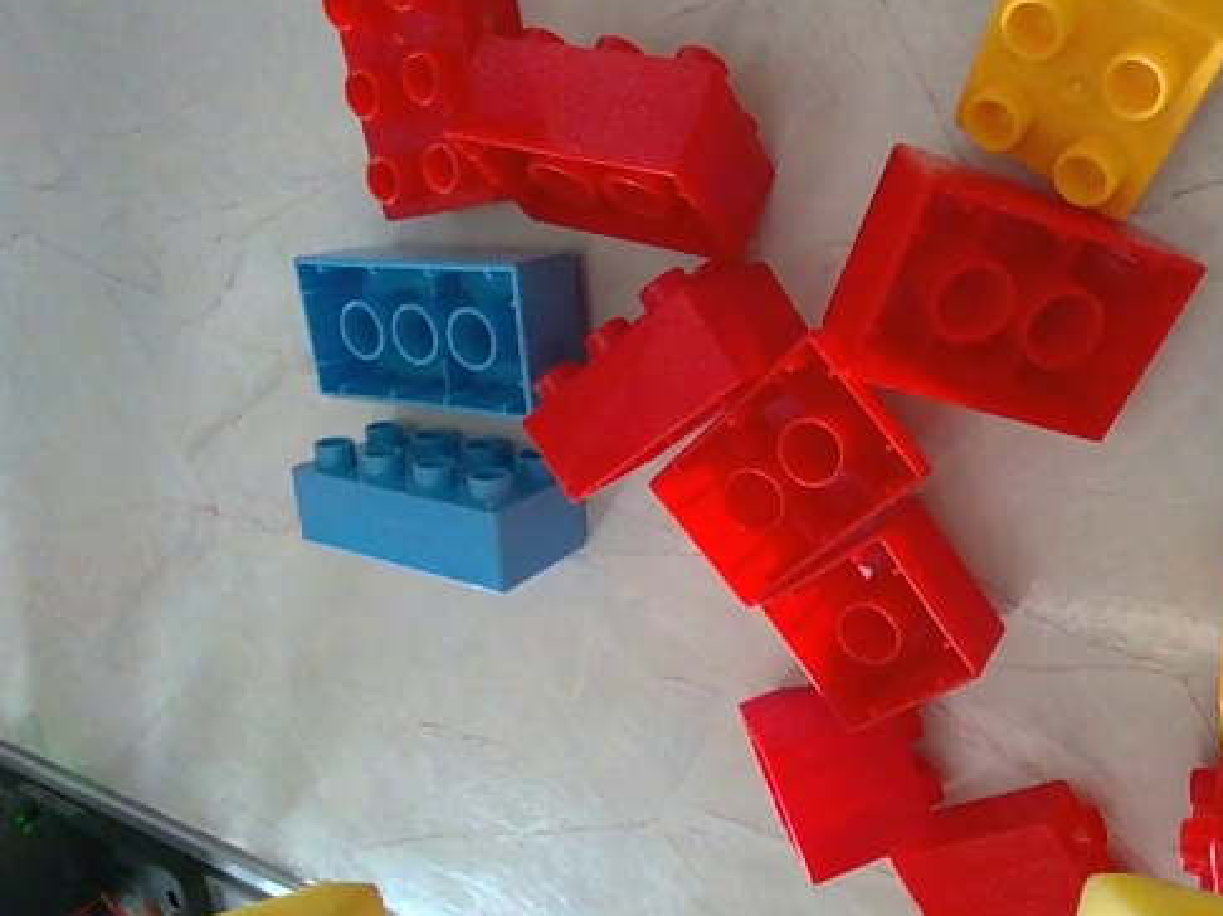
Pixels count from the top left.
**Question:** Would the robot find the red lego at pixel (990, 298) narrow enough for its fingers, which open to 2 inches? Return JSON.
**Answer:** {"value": true}

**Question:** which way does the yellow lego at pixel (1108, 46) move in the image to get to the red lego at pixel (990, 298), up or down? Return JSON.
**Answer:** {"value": "down"}

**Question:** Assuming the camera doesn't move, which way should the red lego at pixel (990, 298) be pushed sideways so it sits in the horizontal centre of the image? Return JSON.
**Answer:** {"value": "left"}

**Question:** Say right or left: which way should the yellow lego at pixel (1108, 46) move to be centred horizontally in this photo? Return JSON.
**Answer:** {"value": "left"}

